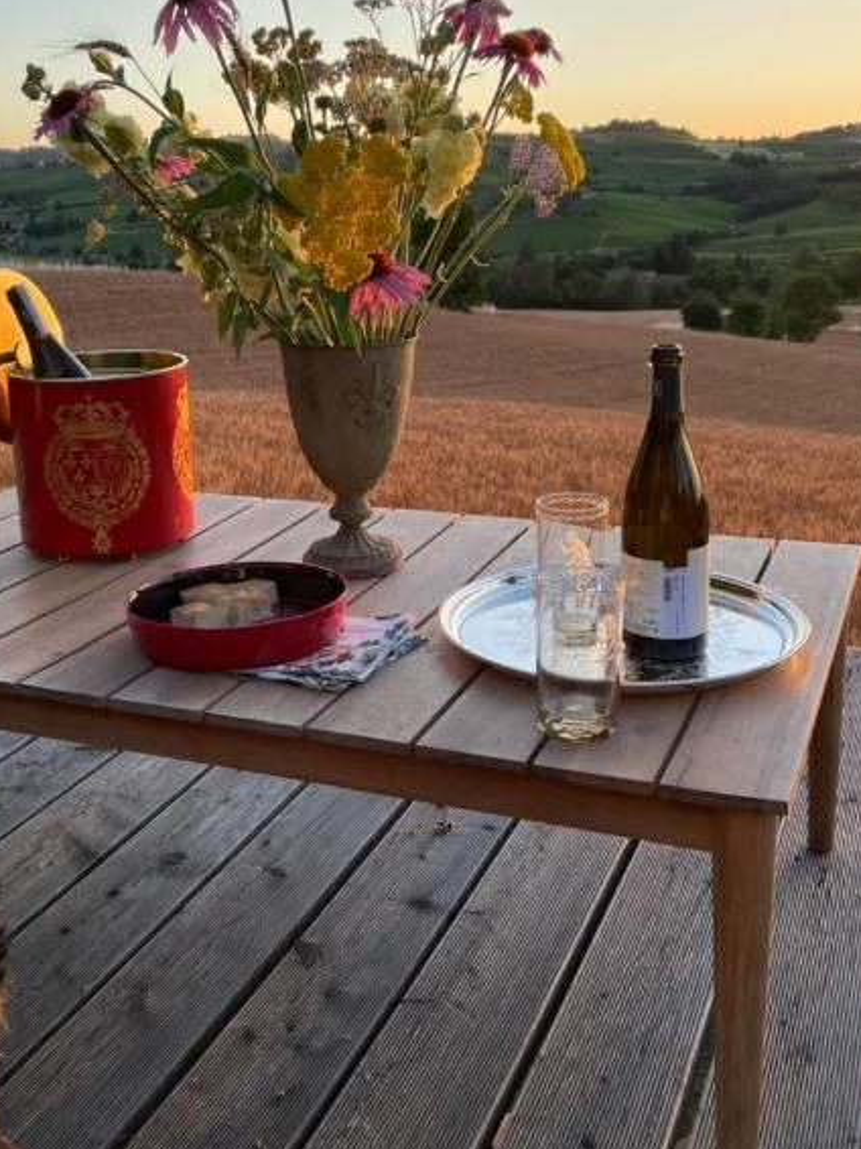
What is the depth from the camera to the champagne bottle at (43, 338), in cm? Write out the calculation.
Edges: (8, 287), (76, 380)
Real size across the view ≈ 23.0 cm
Apparent size = √((76 - 8)² + (380 - 287)²) = 115 px
Focal length ≈ 1240 px
Distance from the camera = focal length × real size / apparent size = 1240 × 23.0 / 115 = 248.0 cm
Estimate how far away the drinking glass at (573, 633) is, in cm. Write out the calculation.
Edges: (577, 492), (576, 743)
Real size across the view ≈ 33.6 cm
Apparent size = √((577 - 576)² + (743 - 492)²) = 251 px
Distance from the camera = focal length × real size / apparent size = 1240 × 33.6 / 251 = 166.0 cm
